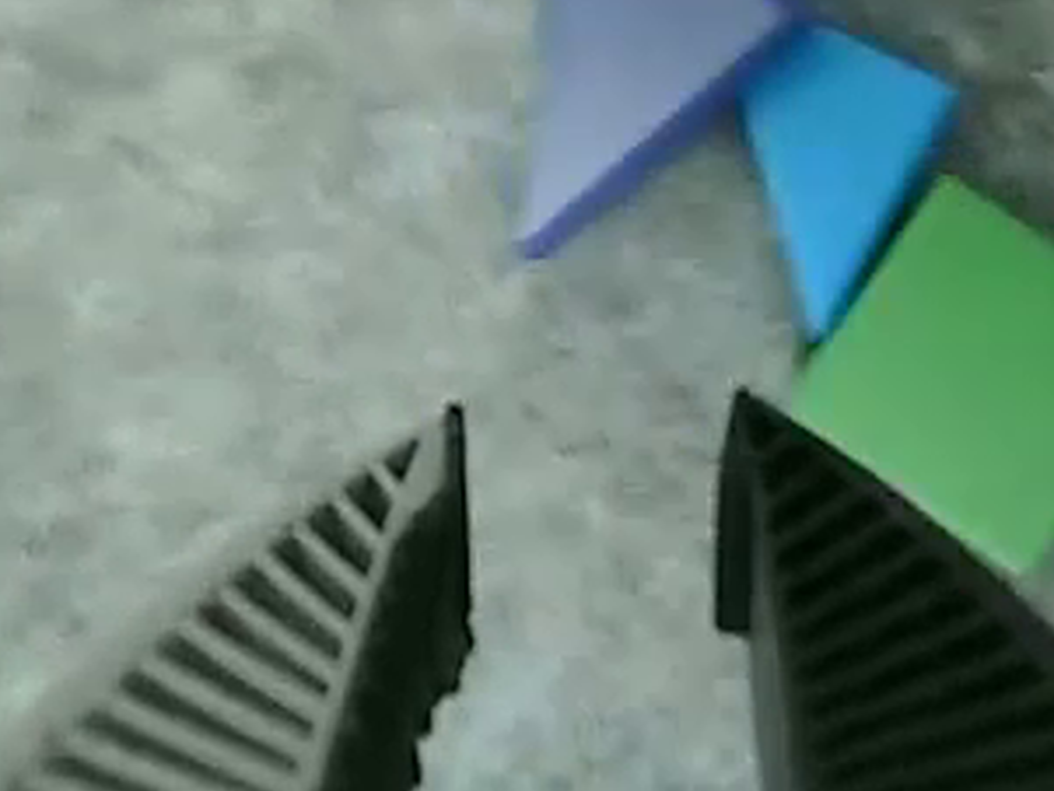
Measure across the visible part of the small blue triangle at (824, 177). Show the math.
Actual size ≈ 2.3 cm
Edge pixels: (742, 124), (895, 223)
Size in the image = √((895 - 742)² + (223 - 124)²) = 182 px
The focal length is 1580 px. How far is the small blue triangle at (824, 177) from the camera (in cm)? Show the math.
Depth = focal length · actual size / size in the image = 1580 · 2.3 / 182 = 20.0 cm
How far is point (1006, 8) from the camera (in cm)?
19.8
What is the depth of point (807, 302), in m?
0.193
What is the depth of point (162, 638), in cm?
9.7
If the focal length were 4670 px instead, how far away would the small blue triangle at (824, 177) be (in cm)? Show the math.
Depth = focal length · actual size / size in the image = 4670 · 2.3 / 182 = 59.0 cm
